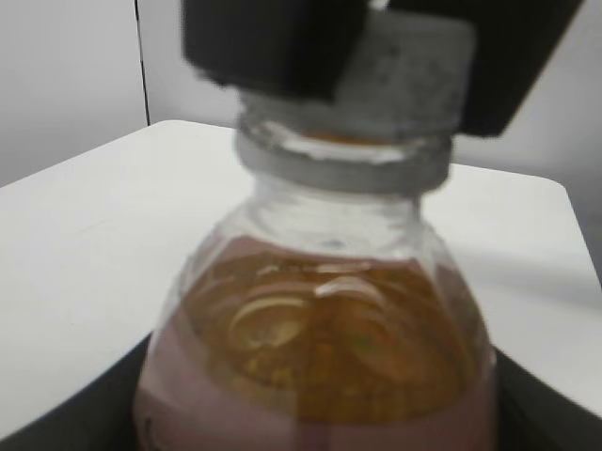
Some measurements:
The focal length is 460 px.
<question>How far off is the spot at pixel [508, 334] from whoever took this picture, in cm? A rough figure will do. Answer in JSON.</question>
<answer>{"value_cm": 30}</answer>
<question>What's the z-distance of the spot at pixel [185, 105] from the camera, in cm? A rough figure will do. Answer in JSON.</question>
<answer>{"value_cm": 66}</answer>
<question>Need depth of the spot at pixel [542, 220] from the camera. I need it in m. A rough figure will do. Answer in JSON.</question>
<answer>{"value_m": 0.44}</answer>
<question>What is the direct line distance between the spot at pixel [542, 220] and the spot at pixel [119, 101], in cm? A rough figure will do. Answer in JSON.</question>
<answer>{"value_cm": 54}</answer>
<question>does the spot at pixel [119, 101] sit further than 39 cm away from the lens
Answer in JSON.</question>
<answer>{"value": true}</answer>
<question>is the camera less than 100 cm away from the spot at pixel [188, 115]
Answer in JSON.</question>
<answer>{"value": true}</answer>
